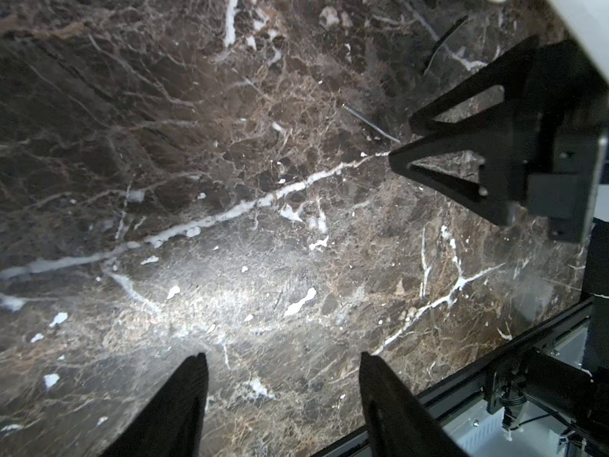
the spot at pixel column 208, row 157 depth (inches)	5.9
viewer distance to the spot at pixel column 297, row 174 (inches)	7.2
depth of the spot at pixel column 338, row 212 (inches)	8.2
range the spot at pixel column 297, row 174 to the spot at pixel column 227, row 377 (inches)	5.6
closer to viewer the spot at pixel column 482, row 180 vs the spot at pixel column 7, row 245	spot at pixel column 7, row 245
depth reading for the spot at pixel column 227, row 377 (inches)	7.0
